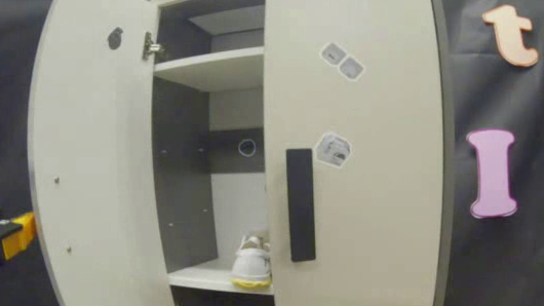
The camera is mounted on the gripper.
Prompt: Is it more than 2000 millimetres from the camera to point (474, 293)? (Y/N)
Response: N

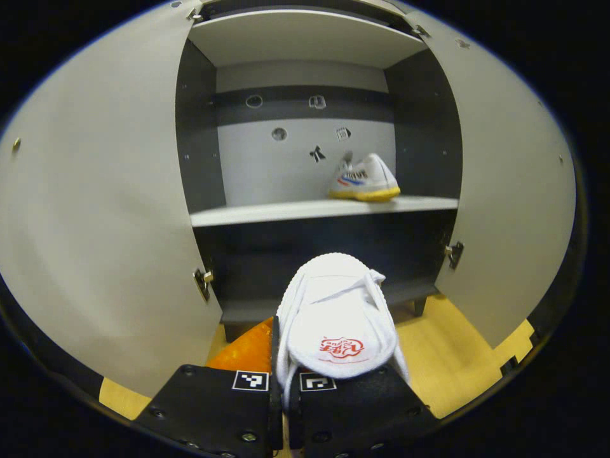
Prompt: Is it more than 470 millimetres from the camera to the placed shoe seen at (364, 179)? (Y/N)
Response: N

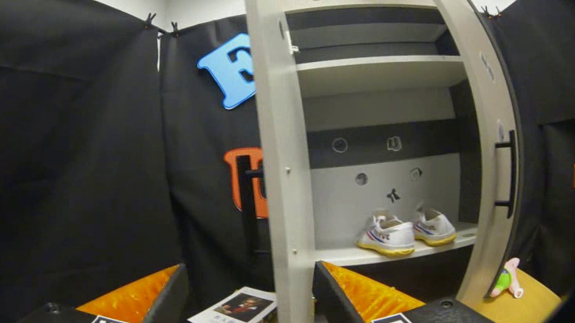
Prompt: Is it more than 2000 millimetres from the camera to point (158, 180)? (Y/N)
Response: N

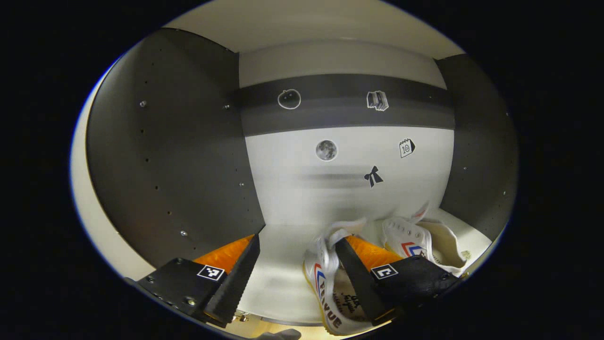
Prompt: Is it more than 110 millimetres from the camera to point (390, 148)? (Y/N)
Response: Y

